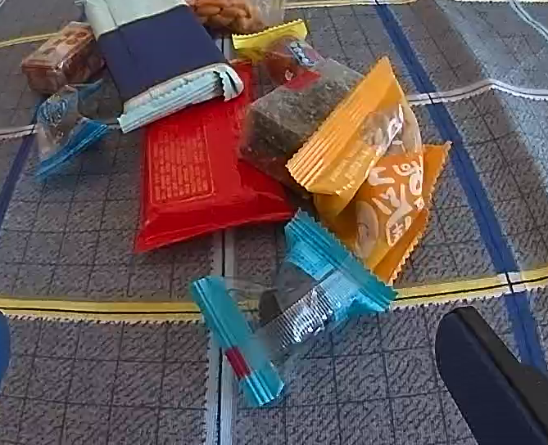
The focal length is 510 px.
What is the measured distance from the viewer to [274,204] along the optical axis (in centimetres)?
19.2

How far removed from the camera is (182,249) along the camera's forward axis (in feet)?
0.632

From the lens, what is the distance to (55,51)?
0.830 ft

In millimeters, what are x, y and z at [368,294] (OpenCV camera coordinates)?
(31, 24, 161)

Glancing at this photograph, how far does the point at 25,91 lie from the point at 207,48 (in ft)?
0.412

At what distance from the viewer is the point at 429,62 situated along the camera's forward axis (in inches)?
10.29

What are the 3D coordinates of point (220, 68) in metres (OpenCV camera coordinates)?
(-0.024, -0.070, 0.221)

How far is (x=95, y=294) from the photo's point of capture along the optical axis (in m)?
0.180

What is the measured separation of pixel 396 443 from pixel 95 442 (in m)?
0.093

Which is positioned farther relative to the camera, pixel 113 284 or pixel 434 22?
pixel 434 22

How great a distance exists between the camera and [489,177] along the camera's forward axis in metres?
0.205

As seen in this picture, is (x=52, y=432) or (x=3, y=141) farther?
(x=3, y=141)

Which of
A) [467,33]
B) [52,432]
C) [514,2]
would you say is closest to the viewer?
[52,432]

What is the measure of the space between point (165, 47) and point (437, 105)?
13.9 cm

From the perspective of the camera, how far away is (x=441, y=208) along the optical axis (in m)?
0.198

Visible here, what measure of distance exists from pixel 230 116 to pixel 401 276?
10.3 cm

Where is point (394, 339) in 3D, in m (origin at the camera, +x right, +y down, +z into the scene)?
(0.041, 0.040, 0.164)

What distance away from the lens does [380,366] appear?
6.22 inches

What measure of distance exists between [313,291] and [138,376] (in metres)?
0.065

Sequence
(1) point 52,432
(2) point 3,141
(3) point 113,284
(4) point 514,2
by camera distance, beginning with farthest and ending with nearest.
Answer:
(4) point 514,2 > (2) point 3,141 > (3) point 113,284 > (1) point 52,432

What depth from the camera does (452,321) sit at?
0.331ft

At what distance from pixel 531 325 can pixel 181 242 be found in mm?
136
